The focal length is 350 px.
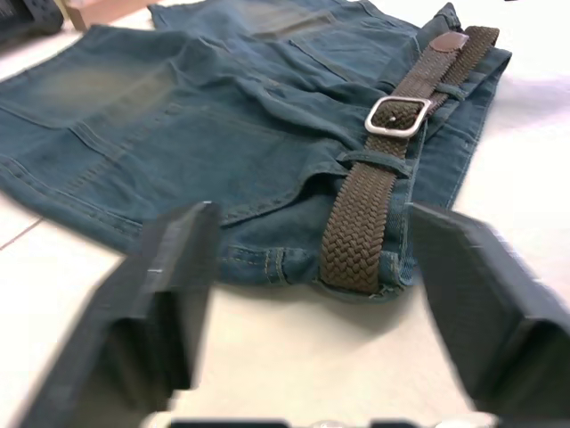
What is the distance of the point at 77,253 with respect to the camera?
0.25 metres

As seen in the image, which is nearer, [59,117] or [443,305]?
[443,305]

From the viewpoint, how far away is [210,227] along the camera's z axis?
0.279 ft

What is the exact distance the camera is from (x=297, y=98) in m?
0.34

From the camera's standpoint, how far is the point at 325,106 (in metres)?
0.33

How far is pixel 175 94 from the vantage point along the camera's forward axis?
366 mm

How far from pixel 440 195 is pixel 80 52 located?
463 mm

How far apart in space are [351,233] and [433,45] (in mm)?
256

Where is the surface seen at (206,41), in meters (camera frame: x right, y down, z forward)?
(-0.090, -0.202, 0.414)

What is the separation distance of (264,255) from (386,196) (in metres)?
0.08

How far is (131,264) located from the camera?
0.06 metres

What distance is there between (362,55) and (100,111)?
297 mm

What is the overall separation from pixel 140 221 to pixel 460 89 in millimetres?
288

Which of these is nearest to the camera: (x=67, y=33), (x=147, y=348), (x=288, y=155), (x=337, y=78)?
(x=147, y=348)

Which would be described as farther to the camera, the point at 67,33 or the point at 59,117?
the point at 67,33

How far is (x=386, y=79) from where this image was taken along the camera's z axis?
346 millimetres

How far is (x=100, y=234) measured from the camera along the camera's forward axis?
24.6cm

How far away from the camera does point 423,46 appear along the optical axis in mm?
358

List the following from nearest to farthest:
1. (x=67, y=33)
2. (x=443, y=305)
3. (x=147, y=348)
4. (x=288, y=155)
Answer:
(x=147, y=348)
(x=443, y=305)
(x=288, y=155)
(x=67, y=33)

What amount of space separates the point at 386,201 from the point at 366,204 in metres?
0.01

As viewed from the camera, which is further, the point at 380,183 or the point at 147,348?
the point at 380,183

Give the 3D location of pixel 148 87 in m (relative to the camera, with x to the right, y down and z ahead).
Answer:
(-0.145, -0.134, 0.377)

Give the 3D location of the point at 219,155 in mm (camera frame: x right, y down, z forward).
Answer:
(-54, -48, 303)
